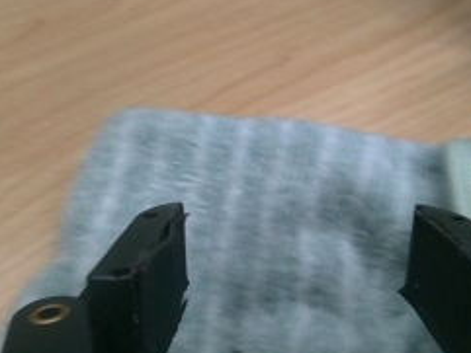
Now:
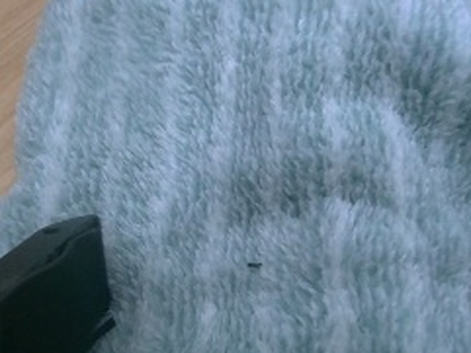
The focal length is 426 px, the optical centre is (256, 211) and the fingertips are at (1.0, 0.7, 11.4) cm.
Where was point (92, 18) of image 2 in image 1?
[138, 141]
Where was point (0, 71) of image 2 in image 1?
[42, 153]
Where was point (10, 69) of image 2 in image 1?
[51, 153]
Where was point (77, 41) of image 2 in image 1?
[123, 155]
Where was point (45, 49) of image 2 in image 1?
[97, 156]
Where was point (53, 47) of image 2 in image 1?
[104, 156]
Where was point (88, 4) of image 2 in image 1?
[136, 130]
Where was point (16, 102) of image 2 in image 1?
[64, 190]
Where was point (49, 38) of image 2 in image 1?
[102, 148]
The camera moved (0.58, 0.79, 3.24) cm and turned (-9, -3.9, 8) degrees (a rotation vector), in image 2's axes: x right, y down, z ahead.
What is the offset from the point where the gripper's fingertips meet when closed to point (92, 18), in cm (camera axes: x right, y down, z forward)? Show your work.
In image 1: (138, 141)
Lens distortion: small
Without the rotation = (138, 141) rotated by (9, 3.9, -8) degrees = (152, 88)
Parallax in y = 88 - 18 = 70 px
Pixels from centre = 88 - 211 = -123 px
Depth = (focal length * move down - pixels from centre * move ahead) / parallax = (426 * 0.79 - (-123) * 3.24) / 70 = (336.54 - (-398.52)) / 70 = 735.06 / 70 = 10.5 cm
Right of the camera = (x - centre x) * depth / focal length = (92 - 256) * 10.5 / 426 = -4.0 cm
Down from the camera = (y - centre y) * depth / focal length = (18 - 211) * 10.5 / 426 = -4.8 cm
From the fingertips = (right, down, depth) - fingertips = (-4.0, -4.8, 10.5) - (1.0, 0.7, 11.4) = (-5.0, -5.5, -0.9) cm
Between the fingers? no
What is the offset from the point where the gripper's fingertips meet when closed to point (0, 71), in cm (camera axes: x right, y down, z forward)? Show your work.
In image 1: (42, 153)
Lens distortion: small
Without the rotation = (42, 153) rotated by (9, 3.9, -8) degrees = (61, 115)
Parallax in x = 61 - 0 = 61 px
Pixels from centre = 61 - 256 = -195 px
Depth = (focal length * move right - pixels from centre * move ahead) / parallax = (426 * 0.58 - (-195) * 3.24) / 61 = (247.08 - (-631.8)) / 61 = 878.88 / 61 = 14.4 cm
Right of the camera = (x - centre x) * depth / focal length = (0 - 256) * 14.4 / 426 = -8.7 cm
Down from the camera = (y - centre y) * depth / focal length = (71 - 211) * 14.4 / 426 = -4.7 cm
From the fingertips = (right, down, depth) - fingertips = (-8.7, -4.7, 14.4) - (1.0, 0.7, 11.4) = (-9.7, -5.4, 3.0) cm
Between the fingers? no
